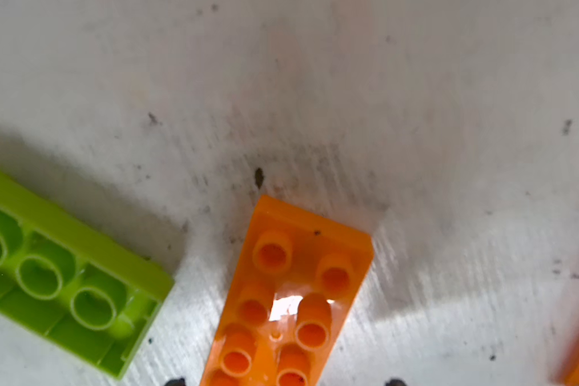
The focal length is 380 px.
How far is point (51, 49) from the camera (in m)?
0.10
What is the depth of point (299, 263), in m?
0.10
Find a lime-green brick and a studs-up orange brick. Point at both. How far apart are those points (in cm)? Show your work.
Lime-green brick: at (1, 244), depth ≈ 11.0 cm
Studs-up orange brick: at (305, 258), depth ≈ 9.6 cm
Gap in the image plane ≈ 8.7 cm
Depth gap = 11.0 − 9.6 = 1.4 cm
Total distance = √(gap in the image plane² + depth gap²) = √(8.7² + 1.4²) = 8.8 cm
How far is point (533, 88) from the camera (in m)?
0.09
